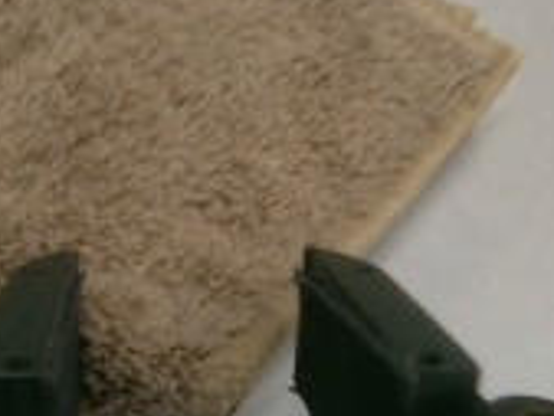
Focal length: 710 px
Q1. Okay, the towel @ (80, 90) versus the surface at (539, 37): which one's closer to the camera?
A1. The towel @ (80, 90)

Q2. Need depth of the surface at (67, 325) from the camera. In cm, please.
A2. 7.8 centimeters

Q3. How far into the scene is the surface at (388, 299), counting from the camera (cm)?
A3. 9.0 centimeters

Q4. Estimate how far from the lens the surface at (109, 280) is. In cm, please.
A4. 9.8 centimeters

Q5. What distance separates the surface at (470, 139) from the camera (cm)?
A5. 19.0 centimeters

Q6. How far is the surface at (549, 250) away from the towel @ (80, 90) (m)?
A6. 0.113 meters

